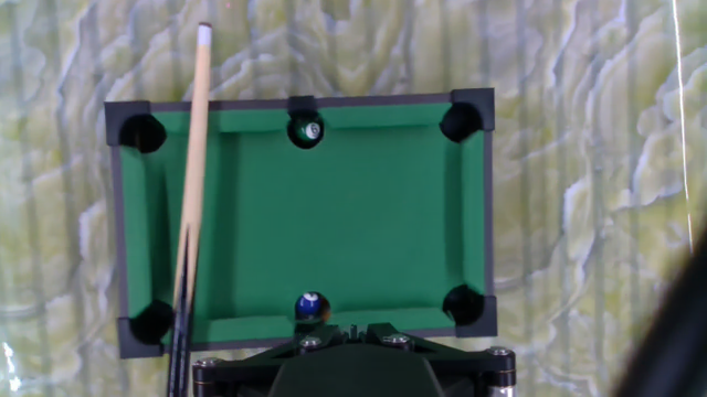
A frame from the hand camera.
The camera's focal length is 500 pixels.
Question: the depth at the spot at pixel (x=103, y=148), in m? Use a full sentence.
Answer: The spot at pixel (x=103, y=148) has a depth from the camera of 0.516 metres.

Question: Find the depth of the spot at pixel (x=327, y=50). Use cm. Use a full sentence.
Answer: Along the camera's viewing axis, the spot at pixel (x=327, y=50) is 51.9 centimetres out.

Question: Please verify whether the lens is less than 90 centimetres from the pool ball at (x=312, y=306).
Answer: yes

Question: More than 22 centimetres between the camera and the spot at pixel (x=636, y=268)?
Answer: yes

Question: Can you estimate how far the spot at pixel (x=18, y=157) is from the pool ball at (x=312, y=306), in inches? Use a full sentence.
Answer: The distance separating the pool ball at (x=312, y=306) and the spot at pixel (x=18, y=157) is roughly 13.3 inches.

